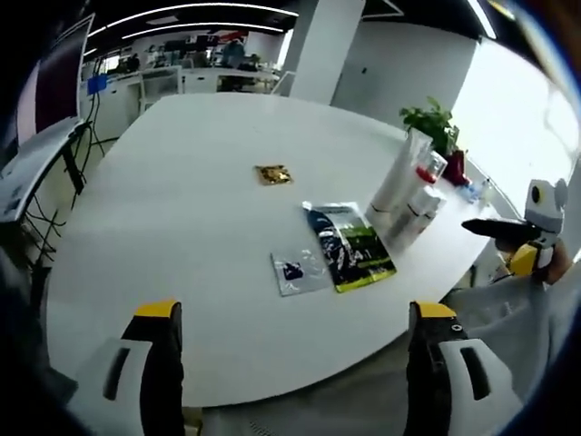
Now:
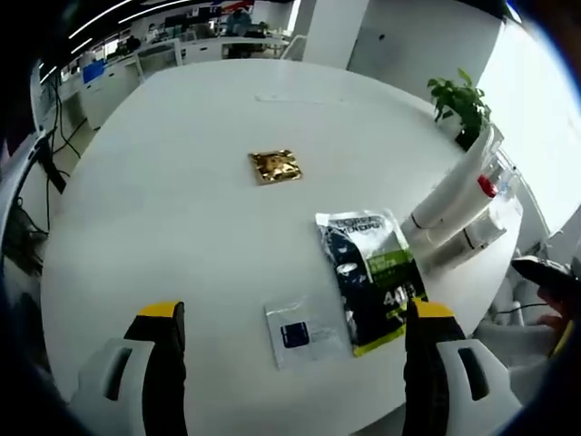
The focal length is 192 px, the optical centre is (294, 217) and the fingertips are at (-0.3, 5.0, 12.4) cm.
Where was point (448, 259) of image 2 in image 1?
[400, 229]
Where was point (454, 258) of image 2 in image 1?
[405, 228]
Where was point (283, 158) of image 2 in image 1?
[279, 170]
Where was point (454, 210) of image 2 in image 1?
[402, 196]
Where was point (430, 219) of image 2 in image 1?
[385, 204]
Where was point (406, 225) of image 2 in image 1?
[368, 212]
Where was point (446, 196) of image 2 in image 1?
[391, 183]
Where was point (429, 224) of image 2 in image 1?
[385, 208]
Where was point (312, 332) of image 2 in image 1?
[305, 271]
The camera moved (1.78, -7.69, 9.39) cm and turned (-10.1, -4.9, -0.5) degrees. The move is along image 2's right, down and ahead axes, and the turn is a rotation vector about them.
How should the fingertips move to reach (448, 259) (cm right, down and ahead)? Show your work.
Same point in image 1: (400, 229)
Lens distortion: too large to triangulate
Estimated depth ≈ 16.7 cm
Right of the camera ≈ 18.0 cm
Down from the camera ≈ 4.9 cm
From the fingertips = (right, down, depth) − fingertips = (18.0, 4.9, 16.7) − (-0.3, 5.0, 12.4) = (18.3, -0.1, 4.3) cm
Between the fingers? no
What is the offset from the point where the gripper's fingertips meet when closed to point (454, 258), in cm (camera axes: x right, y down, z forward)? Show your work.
Same point in image 1: (405, 228)
Lens distortion: too large to triangulate
Estimated depth ≈ 15.9 cm
Right of the camera ≈ 18.4 cm
Down from the camera ≈ 4.7 cm
From the fingertips = (right, down, depth) − fingertips = (18.4, 4.7, 15.9) − (-0.3, 5.0, 12.4) = (18.7, -0.3, 3.5) cm
Between the fingers? no
